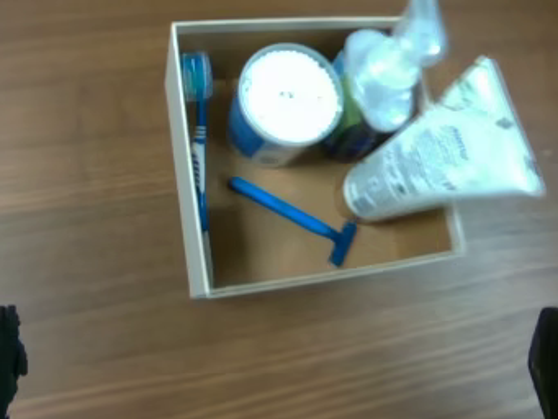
How far forward along the tool axis does the box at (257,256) sit relative to the gripper's fingertips? Answer in a sentence.
The forward distance from the fingertips along the gripper's pointing direction to the box is 27.9 centimeters.
Which side would I find the box on relative to my fingers, left or right? Answer in a sentence.
For alignment with the box, the direction of travel is left.
